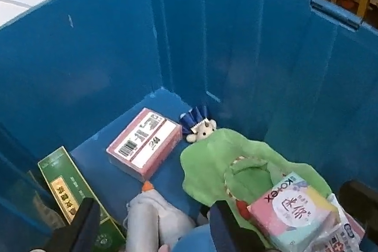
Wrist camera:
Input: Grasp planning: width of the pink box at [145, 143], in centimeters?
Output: Roughly 11.2 cm.
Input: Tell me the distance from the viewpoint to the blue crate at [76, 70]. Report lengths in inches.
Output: Roughly 17.2 in.
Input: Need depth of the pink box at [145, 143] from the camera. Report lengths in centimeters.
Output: Roughly 45.2 cm.
